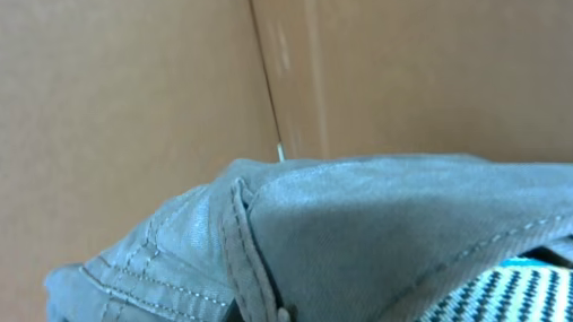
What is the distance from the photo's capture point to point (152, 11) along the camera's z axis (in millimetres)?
326

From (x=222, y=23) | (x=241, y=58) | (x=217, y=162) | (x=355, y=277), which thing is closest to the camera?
(x=355, y=277)

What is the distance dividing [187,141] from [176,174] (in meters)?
0.041

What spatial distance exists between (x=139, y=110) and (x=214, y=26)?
109mm

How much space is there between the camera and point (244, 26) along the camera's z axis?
0.381m

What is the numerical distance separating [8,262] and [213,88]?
253 mm

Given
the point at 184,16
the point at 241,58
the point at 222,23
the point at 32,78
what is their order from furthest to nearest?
the point at 241,58 > the point at 222,23 > the point at 184,16 > the point at 32,78

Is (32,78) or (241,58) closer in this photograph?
(32,78)

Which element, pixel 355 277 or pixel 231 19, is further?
pixel 231 19

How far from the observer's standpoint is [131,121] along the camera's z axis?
0.355 meters

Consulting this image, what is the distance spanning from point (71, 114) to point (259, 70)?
0.618 feet

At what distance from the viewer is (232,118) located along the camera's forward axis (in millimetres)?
419

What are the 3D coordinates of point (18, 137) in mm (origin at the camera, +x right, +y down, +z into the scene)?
(-218, -19, 306)

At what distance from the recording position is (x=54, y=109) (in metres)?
0.312

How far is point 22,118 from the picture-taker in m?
0.301

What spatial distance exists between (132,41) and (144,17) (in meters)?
0.023

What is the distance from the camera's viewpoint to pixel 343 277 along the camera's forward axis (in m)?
0.081

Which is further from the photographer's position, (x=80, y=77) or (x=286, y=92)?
(x=286, y=92)

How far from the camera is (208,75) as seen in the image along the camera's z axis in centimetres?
38.0

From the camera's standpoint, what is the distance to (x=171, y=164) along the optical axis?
401 millimetres

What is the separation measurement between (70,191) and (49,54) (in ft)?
0.416

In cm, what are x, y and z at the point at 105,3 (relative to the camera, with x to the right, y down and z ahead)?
(-14.7, -12.8, 30.4)

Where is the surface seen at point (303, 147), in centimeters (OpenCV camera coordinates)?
(1.9, -1.5, 40.9)
